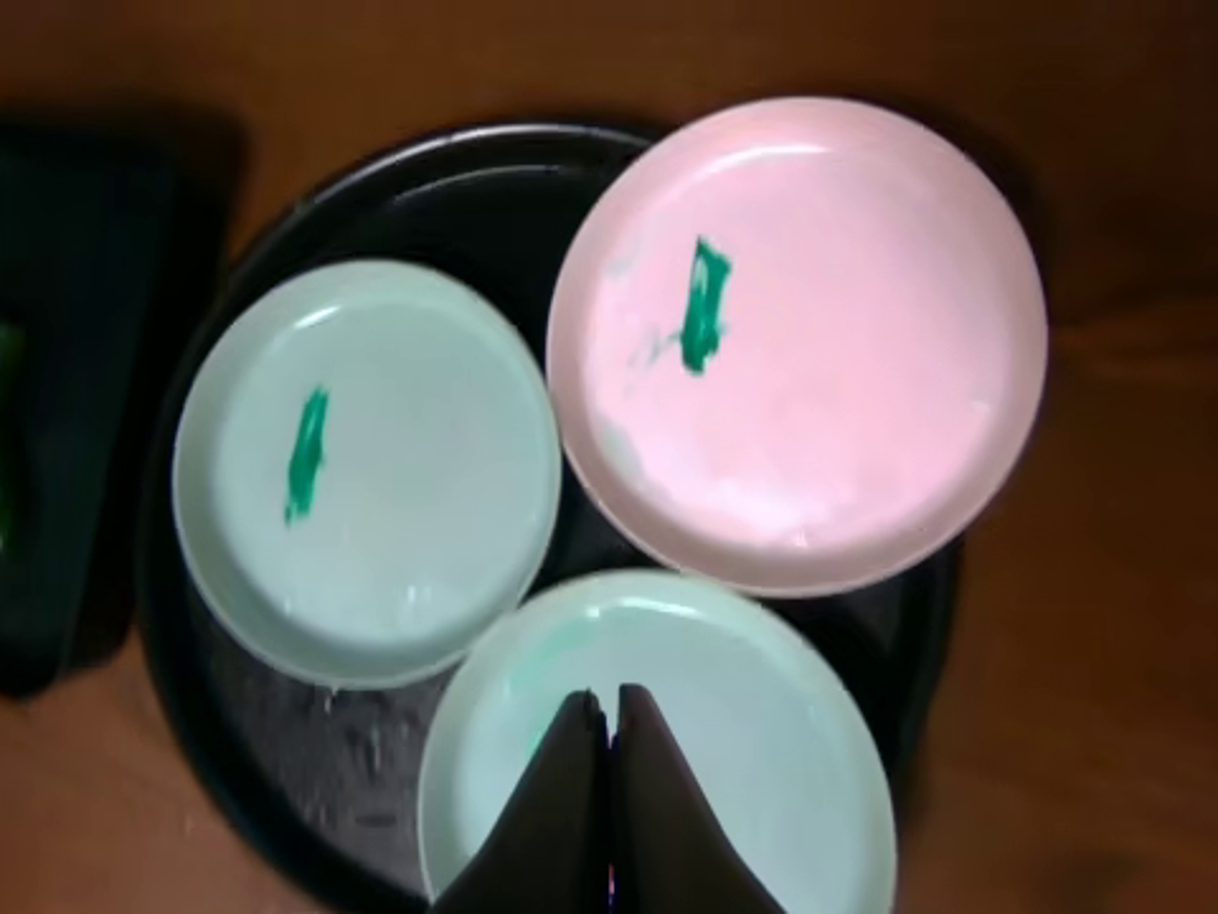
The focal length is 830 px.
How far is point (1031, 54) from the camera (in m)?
0.325
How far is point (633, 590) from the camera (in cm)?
33.0
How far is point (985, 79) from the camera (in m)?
0.328
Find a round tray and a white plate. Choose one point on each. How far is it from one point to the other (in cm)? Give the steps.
Round tray: at (465, 204), depth: about 37.0 cm
White plate: at (364, 559), depth: about 37.0 cm
Offset in the image plane: about 16.6 cm
Depth offset = 37.0 - 37.0 = 0.0 cm
Distance = sqrt(offset in the image plane^2 + depth offset^2) = sqrt(16.6^2 + 0.0^2) = 16.6 cm
